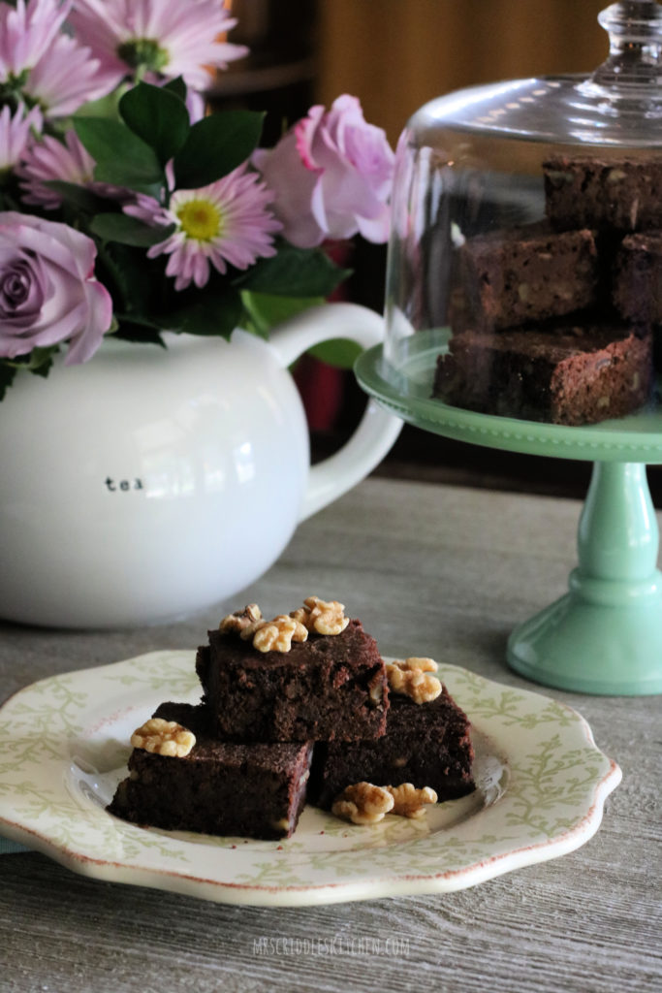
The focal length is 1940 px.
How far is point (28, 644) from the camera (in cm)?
78.3
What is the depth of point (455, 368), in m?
0.756
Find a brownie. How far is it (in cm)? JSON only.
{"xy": [549, 372], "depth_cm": 72.2}
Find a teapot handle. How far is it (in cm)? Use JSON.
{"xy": [372, 418], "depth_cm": 85.3}
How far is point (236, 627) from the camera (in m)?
0.655
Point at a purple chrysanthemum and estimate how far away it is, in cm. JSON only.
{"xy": [211, 228], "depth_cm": 75.8}
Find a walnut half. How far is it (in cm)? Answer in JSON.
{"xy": [164, 738], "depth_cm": 62.5}
